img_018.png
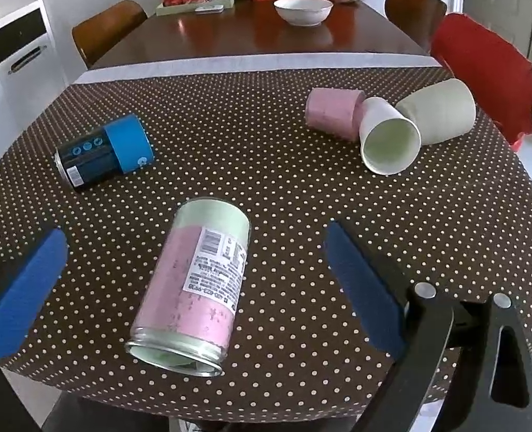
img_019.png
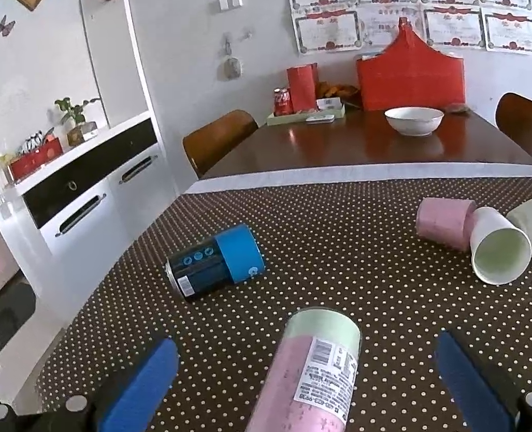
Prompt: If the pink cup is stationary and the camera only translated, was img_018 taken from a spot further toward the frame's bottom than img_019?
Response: yes

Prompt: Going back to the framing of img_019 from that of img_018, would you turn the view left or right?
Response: left

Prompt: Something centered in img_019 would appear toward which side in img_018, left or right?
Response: left

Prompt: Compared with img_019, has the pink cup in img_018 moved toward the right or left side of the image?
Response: left

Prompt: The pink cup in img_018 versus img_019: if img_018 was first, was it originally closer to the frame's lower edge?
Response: no

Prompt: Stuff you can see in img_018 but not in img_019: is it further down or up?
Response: down

